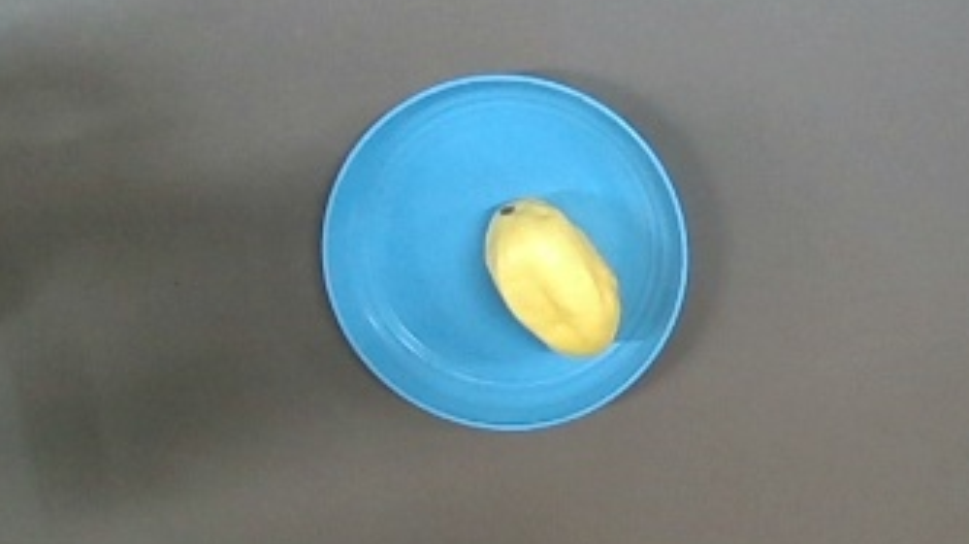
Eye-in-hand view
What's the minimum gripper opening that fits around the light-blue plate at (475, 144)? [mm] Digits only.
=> 198
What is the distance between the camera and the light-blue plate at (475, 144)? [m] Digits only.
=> 0.61
